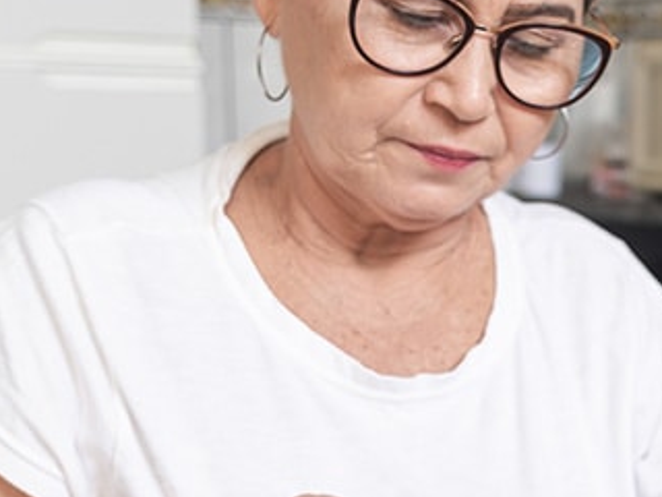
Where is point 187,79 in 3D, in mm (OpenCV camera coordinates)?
(-235, -287, 2839)

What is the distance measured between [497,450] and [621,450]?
12 centimetres

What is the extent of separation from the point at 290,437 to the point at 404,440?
0.08 metres

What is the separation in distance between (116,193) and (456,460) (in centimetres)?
31

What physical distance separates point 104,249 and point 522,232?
35 cm

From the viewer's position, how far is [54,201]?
1.19 metres

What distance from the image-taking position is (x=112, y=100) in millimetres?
2772

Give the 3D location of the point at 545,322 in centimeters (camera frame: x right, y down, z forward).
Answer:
(17, 6, 125)

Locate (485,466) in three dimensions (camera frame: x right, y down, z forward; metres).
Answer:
(0.11, 0.16, 1.17)

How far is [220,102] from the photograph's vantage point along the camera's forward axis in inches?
140

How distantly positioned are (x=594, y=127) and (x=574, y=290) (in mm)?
2481

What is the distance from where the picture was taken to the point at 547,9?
112 centimetres

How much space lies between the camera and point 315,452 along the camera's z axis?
1.14m

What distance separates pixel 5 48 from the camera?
2.68 m

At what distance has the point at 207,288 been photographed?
3.84 ft

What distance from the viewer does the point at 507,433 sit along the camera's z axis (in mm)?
1186

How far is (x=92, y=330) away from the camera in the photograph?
3.73 ft
